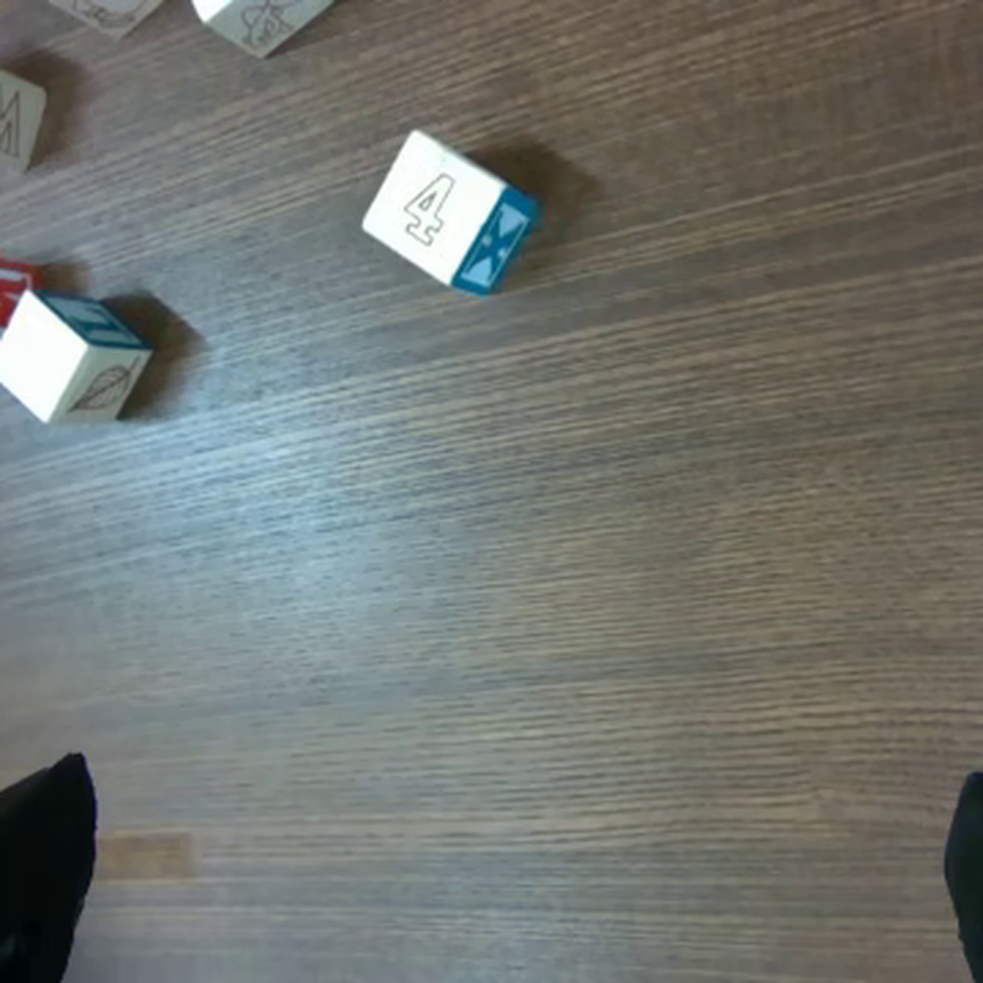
[request] What is the forward (approach-axis) distance from the jaw tips to the block seen at (449,217), in meters?
[reply] 0.165 m
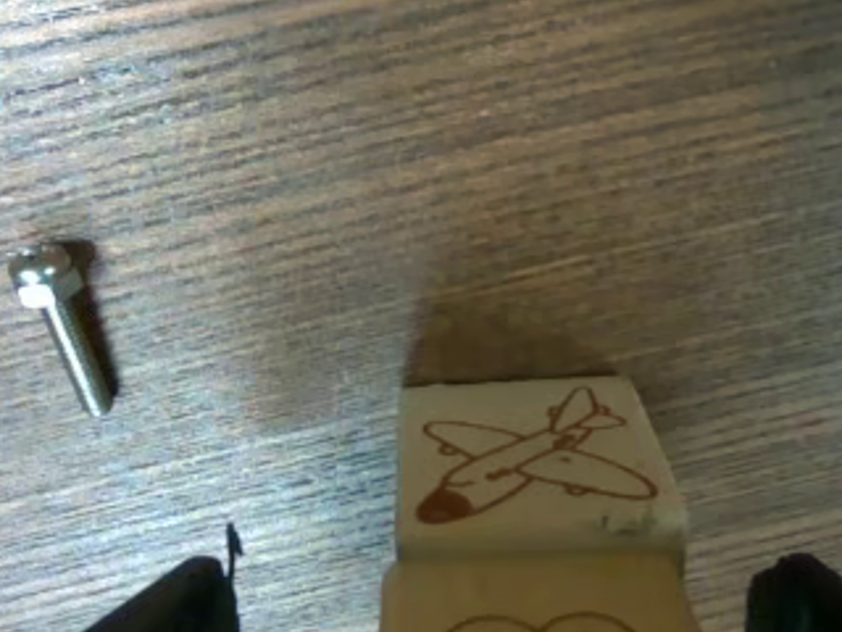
[request] What is the forward (approach-axis) distance from the jaw tips to the small metal pin seen at (48,283), in meters?
[reply] 0.017 m
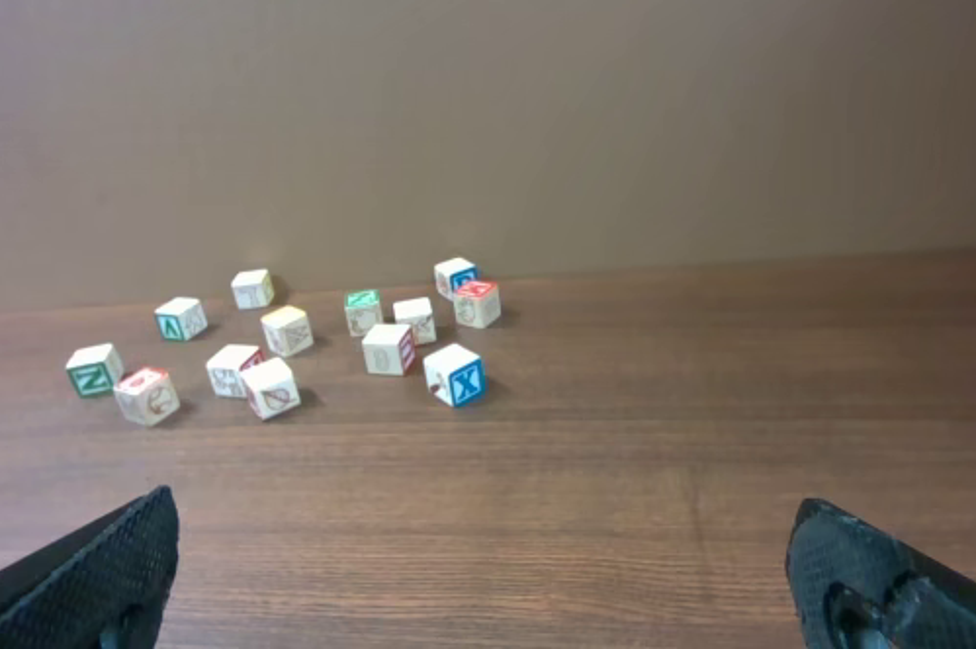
[request] What is the forward (approach-axis) distance from the jaw tips to the cube seen at (452,366), in meters?
[reply] 0.313 m
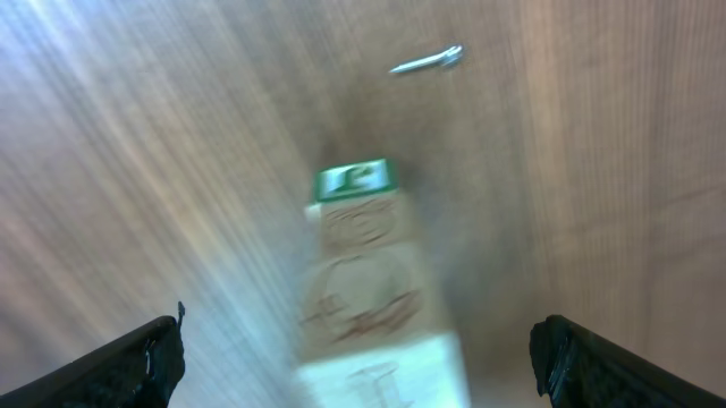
[request] What is the forward (approach-axis) distance from the jaw tips to the small metal pin seen at (449,56), in meters?
[reply] 0.071 m
